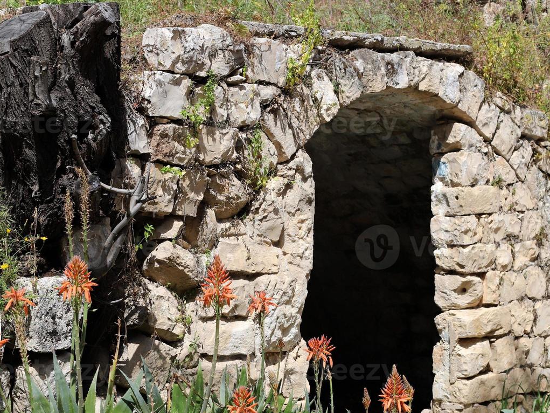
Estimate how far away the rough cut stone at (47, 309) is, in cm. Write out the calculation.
Edges: (39, 277), (52, 351)
Real span ≈ 34.5 cm
Apparent span = √((52 − 39)² + (351 − 277)²) = 75 px
Focal length ≈ 710 px
Distance from the camera = focal length × real span / apparent span = 710 × 34.5 / 75 = 326.6 cm
